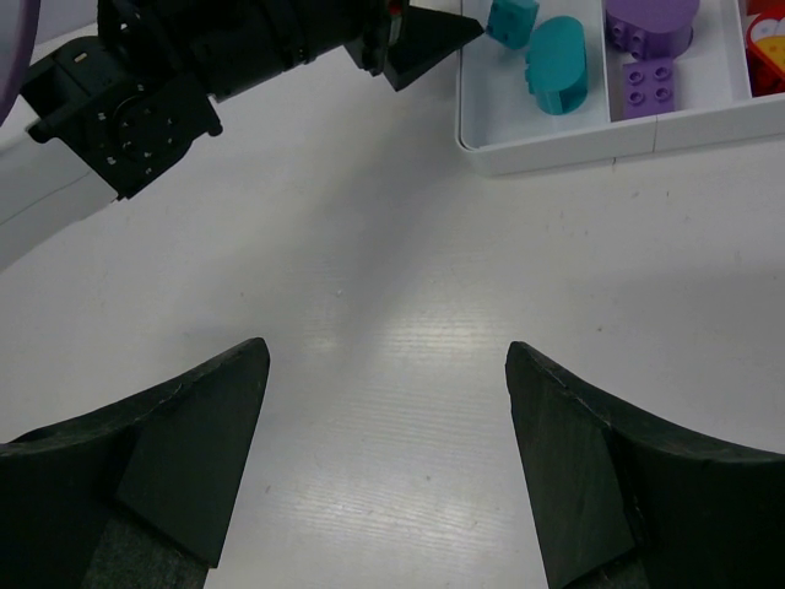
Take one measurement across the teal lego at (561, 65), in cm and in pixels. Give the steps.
True size ≈ 4.1 cm
Edges: (528, 65), (586, 65)
Size in the image = 586 − 528 = 58 px
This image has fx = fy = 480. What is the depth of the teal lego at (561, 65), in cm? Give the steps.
Depth = focal length × true size ÷ size in the image = 480 × 4.1 ÷ 58 = 33.9 cm
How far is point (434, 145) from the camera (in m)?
0.416
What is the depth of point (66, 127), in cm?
23.1
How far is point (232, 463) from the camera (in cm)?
12.2
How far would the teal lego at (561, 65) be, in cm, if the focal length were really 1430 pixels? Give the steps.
Depth = focal length × true size ÷ size in the image = 1430 × 4.1 ÷ 58 = 101.1 cm
